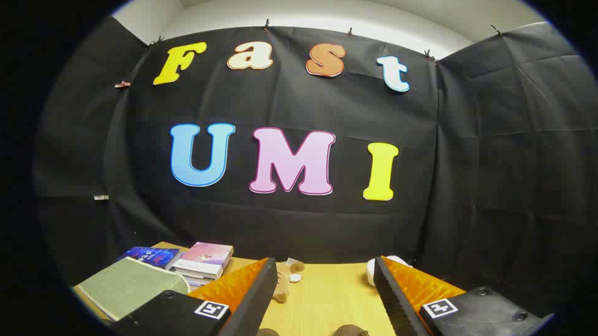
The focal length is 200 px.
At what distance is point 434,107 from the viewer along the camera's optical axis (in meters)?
0.926

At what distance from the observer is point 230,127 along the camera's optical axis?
0.852 metres

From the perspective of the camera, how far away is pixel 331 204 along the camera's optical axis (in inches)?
34.31

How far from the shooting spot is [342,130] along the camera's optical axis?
885mm

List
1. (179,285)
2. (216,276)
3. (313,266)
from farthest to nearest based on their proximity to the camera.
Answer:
(313,266), (216,276), (179,285)

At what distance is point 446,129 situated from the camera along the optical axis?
0.878m

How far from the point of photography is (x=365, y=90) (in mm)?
901

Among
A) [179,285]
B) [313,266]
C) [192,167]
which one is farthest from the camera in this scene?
[192,167]

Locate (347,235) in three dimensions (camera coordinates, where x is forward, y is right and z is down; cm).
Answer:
(87.0, 21.6, 35.6)

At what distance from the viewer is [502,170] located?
0.538 meters

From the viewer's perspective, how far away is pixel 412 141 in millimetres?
909

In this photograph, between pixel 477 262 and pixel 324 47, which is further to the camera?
pixel 324 47

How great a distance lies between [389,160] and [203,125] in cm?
89.2

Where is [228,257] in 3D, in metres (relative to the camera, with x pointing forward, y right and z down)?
(0.629, -0.264, 0.356)

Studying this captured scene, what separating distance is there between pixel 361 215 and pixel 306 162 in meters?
0.380

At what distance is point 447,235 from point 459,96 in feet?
2.879

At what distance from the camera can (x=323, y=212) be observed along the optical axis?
868mm

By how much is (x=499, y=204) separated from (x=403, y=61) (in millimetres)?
1025

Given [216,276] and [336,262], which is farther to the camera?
[336,262]

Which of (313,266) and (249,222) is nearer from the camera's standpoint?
(313,266)

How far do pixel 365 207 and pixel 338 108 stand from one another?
54.5 cm

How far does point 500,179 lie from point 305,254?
98.1 centimetres

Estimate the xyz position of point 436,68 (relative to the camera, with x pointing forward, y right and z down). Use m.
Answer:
(0.932, 0.840, -0.762)
